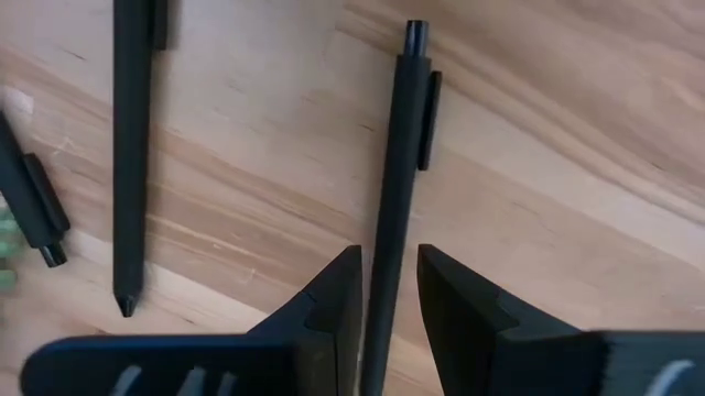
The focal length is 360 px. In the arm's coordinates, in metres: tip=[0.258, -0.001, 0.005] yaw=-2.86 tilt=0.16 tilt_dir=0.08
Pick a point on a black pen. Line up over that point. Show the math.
Black pen: pixel (393, 175)
Spot straight below the gripper: (396, 245)
Error right in the picture: about -0.002 m
Error up in the picture: about 0.023 m
Picture right, in the arm's axes = (cos(yaw), sin(yaw)) = (cos(-2.86), sin(-2.86)) = (-0.961, -0.278)
Picture up, in the arm's axes = (-sin(yaw), cos(yaw)) = (0.278, -0.961)
Move = error right * picture right + error up * picture up = -0.002 * (-0.961, -0.278) + 0.023 * (0.278, -0.961) = (0.008, -0.022) m
New position = tip + move = (0.258, -0.001) + (0.008, -0.022) = (0.266, -0.023) m
Length of the move = sqrt(0.008^2 + (-0.022)^2) = 0.023 m
Already lined up (within 0.02 m)? 0.023 >= 0.02, so no
